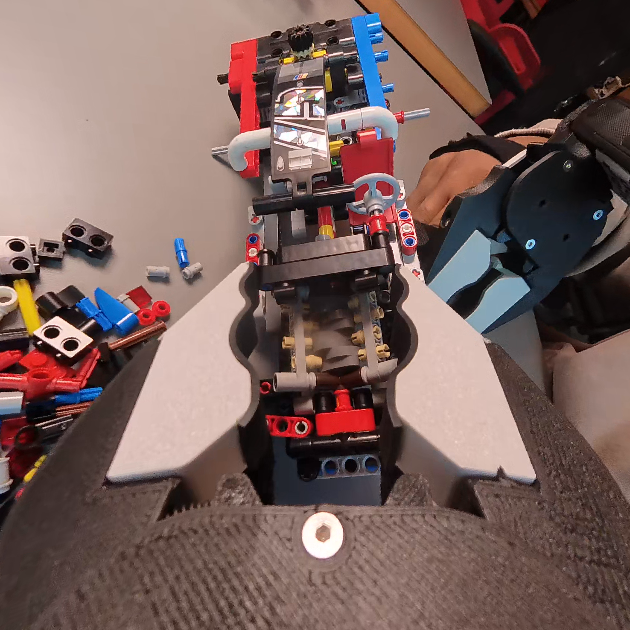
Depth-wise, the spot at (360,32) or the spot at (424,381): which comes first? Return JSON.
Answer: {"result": "spot at (424,381)"}
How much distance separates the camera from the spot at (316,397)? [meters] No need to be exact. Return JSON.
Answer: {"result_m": 0.14}
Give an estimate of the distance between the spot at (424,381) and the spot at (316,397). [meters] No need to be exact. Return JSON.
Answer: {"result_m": 0.07}
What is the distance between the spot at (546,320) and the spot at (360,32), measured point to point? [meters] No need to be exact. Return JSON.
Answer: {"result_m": 0.42}
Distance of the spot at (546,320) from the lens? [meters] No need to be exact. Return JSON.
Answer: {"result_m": 0.45}
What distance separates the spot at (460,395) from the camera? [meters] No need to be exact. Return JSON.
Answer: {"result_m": 0.08}
